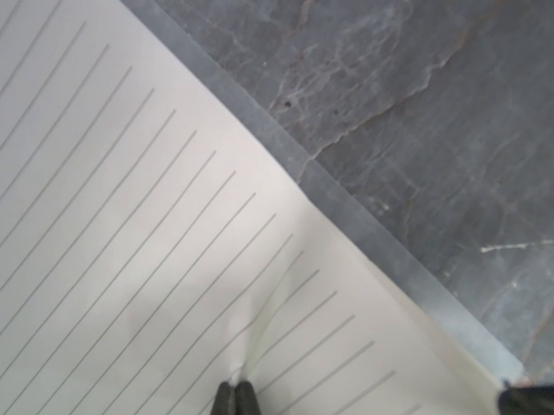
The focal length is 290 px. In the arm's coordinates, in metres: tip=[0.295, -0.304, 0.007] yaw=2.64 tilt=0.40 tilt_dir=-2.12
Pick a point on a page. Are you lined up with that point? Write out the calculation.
Page: at (78, 255)
Going straight down, the gripper lands at: (236, 384)
Error right in the picture ~ -0.050 m
Error up in the picture ~ 0.042 m
Picture right, in the arm's axes = (cos(yaw), sin(yaw)) = (cos(2.64), sin(2.64)) = (-0.877, 0.481)
Picture up, in the arm's axes = (-sin(yaw), cos(yaw)) = (-0.481, -0.877)
Move = error right * picture right + error up * picture up = -0.050 * (-0.877, 0.481) + 0.042 * (-0.481, -0.877) = (0.024, -0.061) m
New position = tip + move = (0.295, -0.304) + (0.024, -0.061) = (0.319, -0.365) m
Distance to move = sqrt(0.024**2 + (-0.061)**2) = 0.066 m
Lined up (within 0.02 m)? 0.066 >= 0.02, so no
